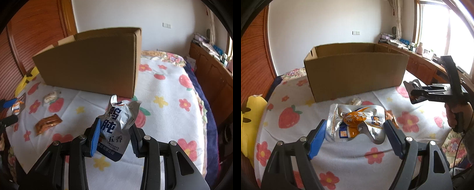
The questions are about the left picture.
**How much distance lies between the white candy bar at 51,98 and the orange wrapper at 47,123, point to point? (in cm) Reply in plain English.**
In the real scene, the white candy bar at 51,98 and the orange wrapper at 47,123 are separated by 8.2 cm, point to point.

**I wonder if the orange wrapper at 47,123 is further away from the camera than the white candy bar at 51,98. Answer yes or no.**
No.

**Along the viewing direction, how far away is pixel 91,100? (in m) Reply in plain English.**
The camera is separated from pixel 91,100 by 0.186 m.

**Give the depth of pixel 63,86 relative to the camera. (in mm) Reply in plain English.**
In this image, the depth of pixel 63,86 is roughly 224 mm.

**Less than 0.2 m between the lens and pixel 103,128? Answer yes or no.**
Yes.

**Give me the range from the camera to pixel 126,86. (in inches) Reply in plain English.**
The distance from the camera to pixel 126,86 is 6.2 in.

